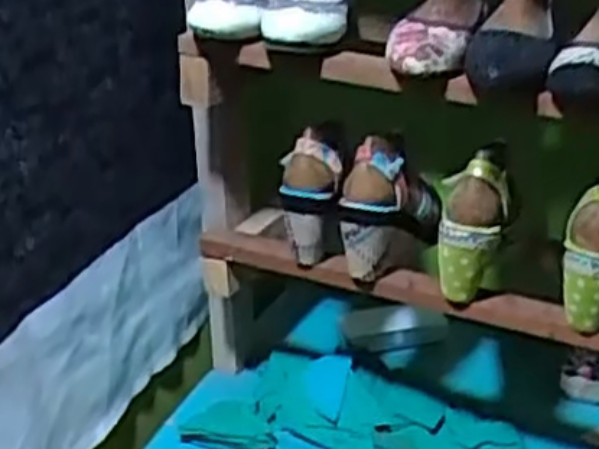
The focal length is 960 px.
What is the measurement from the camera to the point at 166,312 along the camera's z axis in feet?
4.252

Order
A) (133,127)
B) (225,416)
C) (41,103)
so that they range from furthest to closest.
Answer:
(225,416) → (133,127) → (41,103)

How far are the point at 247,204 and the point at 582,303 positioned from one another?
488 mm

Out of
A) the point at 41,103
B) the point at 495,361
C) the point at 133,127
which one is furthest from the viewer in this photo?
the point at 495,361

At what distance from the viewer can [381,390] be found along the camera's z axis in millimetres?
1251

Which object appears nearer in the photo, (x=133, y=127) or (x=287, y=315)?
(x=133, y=127)

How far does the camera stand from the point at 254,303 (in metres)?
1.390

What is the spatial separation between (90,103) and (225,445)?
18.23 inches

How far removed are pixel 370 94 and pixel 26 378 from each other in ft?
1.557

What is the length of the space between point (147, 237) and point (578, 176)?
0.529 metres

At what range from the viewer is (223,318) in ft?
4.347

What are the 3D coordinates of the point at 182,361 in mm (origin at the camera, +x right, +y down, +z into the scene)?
(-165, 194, 1356)

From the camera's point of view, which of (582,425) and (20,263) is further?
(582,425)

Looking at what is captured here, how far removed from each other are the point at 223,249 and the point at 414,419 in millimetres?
340

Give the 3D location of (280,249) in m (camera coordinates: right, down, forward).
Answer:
(-0.022, 0.028, 1.113)

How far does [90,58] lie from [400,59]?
0.323 metres

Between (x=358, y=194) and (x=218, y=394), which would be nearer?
(x=358, y=194)

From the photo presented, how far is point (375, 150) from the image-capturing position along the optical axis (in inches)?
40.91

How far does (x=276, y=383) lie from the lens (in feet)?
4.150

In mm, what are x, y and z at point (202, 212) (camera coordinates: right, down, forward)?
(-129, -15, 1282)

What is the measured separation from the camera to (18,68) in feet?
2.942

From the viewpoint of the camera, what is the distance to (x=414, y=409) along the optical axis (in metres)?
1.251

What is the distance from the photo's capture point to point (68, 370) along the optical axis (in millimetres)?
1095
